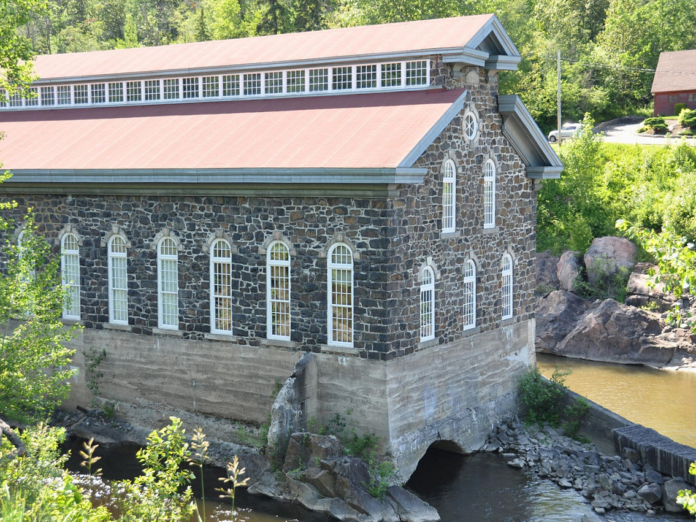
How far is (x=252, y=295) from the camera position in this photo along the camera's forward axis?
21.7 meters

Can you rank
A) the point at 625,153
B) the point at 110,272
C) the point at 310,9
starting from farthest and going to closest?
the point at 310,9 → the point at 625,153 → the point at 110,272

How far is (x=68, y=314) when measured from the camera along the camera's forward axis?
24.7 m

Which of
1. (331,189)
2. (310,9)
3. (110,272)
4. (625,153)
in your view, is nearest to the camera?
(331,189)

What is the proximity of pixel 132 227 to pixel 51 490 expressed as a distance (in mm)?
14041

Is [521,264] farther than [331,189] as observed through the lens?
Yes

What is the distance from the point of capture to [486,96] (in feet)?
77.3

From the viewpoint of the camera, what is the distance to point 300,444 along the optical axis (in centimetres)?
1931

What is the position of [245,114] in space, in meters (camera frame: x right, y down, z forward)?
(-2.84, -4.07, 24.59)

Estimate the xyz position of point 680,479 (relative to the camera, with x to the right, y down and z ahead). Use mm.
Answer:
(7454, 4897, 20067)

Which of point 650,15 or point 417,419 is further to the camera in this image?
point 650,15

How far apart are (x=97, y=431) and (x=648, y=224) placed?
90.1ft

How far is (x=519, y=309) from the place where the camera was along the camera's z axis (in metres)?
25.6

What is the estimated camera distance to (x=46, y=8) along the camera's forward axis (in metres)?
18.2

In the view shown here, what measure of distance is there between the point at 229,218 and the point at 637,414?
1365cm

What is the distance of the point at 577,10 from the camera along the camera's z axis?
71.7 m

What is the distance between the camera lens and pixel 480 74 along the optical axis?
76.6ft

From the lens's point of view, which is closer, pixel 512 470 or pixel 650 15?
pixel 512 470

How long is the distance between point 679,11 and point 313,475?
200 feet

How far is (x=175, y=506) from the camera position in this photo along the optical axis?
1274cm

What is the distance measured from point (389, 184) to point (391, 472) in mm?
6277

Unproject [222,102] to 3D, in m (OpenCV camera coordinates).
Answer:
(-3.65, -4.59, 25.70)

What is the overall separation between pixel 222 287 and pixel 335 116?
5.21 m
